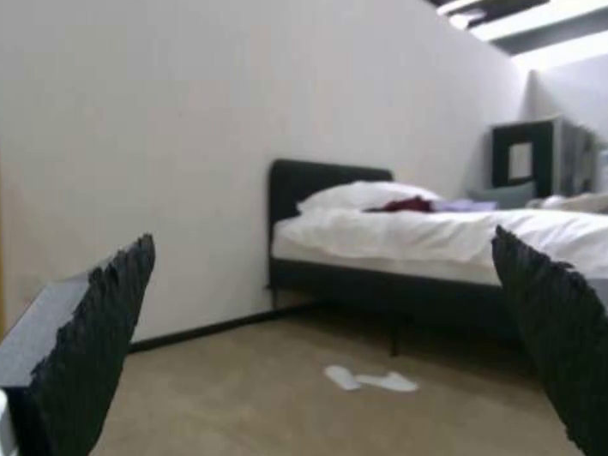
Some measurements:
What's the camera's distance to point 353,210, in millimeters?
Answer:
Roughly 2457 millimeters from the viewpoint.
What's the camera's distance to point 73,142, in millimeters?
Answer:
Roughly 1976 millimeters from the viewpoint.
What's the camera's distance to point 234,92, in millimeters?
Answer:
Roughly 2612 millimeters from the viewpoint.
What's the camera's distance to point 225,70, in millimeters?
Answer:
Roughly 2568 millimeters from the viewpoint.
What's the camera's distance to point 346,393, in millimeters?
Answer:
Roughly 1669 millimeters from the viewpoint.
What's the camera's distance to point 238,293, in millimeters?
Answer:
Roughly 2613 millimeters from the viewpoint.
